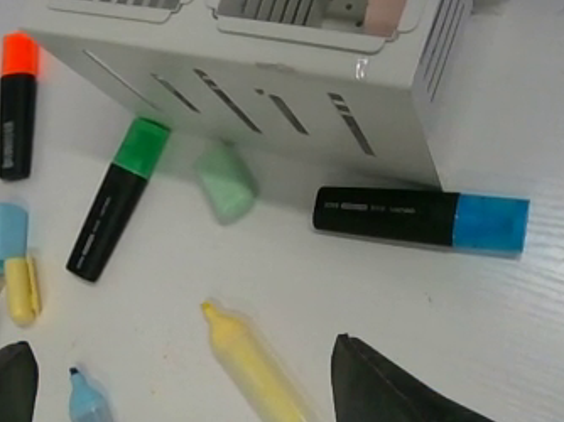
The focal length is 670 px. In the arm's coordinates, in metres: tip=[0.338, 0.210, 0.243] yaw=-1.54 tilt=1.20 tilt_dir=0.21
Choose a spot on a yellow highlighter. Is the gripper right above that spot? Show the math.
Yellow highlighter: pixel (254, 368)
Where the gripper would land: (375, 413)
Gap right in the image: about -0.059 m
Gap up in the image: about 0.025 m
Image right, in the arm's axes = (cos(yaw), sin(yaw)) = (cos(-1.54), sin(-1.54)) = (0.031, -1.000)
Image up, in the arm's axes = (-sin(yaw), cos(yaw)) = (1.000, 0.031)
Move = gap right * image right + gap up * image up = -0.059 * (0.031, -1.000) + 0.025 * (1.000, 0.031) = (0.023, 0.060) m
Target = tip + move = (0.338, 0.210) + (0.023, 0.060) = (0.361, 0.270) m
Length of the move = sqrt(0.023^2 + 0.060^2) = 0.064 m
Lined up (within 0.02 m)? 0.064 >= 0.02, so no
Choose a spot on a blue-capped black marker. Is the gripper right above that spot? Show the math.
Blue-capped black marker: pixel (411, 216)
Where the gripper would land: (375, 413)
Gap right in the image: about 0.029 m
Gap up in the image: about 0.094 m
Image right, in the arm's axes = (cos(yaw), sin(yaw)) = (cos(-1.54), sin(-1.54)) = (0.031, -1.000)
Image up, in the arm's axes = (-sin(yaw), cos(yaw)) = (1.000, 0.031)
Move = gap right * image right + gap up * image up = 0.029 * (0.031, -1.000) + 0.094 * (1.000, 0.031) = (0.095, -0.026) m
Target = tip + move = (0.338, 0.210) + (0.095, -0.026) = (0.433, 0.184) m
Length of the move = sqrt(0.095^2 + (-0.026)^2) = 0.098 m
Lined up (within 0.02 m)? 0.098 >= 0.02, so no
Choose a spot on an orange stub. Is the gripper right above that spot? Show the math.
Orange stub: pixel (21, 53)
Where the gripper would land: (375, 413)
Gap right in the image: about -0.218 m
Gap up in the image: about 0.253 m
Image right, in the arm's axes = (cos(yaw), sin(yaw)) = (cos(-1.54), sin(-1.54)) = (0.031, -1.000)
Image up, in the arm's axes = (-sin(yaw), cos(yaw)) = (1.000, 0.031)
Move = gap right * image right + gap up * image up = -0.218 * (0.031, -1.000) + 0.253 * (1.000, 0.031) = (0.246, 0.226) m
Target = tip + move = (0.338, 0.210) + (0.246, 0.226) = (0.584, 0.436) m
Length of the move = sqrt(0.246^2 + 0.226^2) = 0.334 m
Lined up (within 0.02 m)? 0.334 >= 0.02, so no
